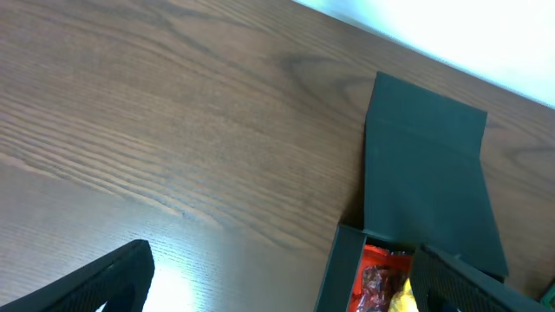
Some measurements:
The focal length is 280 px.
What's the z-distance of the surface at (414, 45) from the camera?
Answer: 46.1 centimetres
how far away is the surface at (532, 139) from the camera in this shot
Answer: 47.2 centimetres
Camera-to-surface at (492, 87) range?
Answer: 47.0 centimetres
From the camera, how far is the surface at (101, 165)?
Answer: 36.3 centimetres
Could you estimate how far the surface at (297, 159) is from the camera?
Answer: 40.5 centimetres
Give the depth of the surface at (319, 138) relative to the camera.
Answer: 41.3 centimetres
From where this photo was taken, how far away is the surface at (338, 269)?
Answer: 36.2 centimetres
